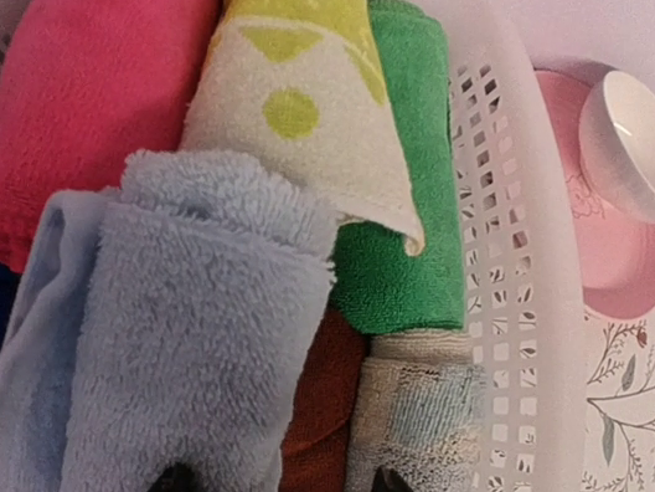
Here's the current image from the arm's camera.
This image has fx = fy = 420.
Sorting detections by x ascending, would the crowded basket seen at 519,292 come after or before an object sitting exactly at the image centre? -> After.
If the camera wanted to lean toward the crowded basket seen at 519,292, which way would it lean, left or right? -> Right.
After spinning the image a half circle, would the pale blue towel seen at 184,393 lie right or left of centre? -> Right.
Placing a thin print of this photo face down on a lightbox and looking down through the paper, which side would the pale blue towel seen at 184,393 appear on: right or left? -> Right.
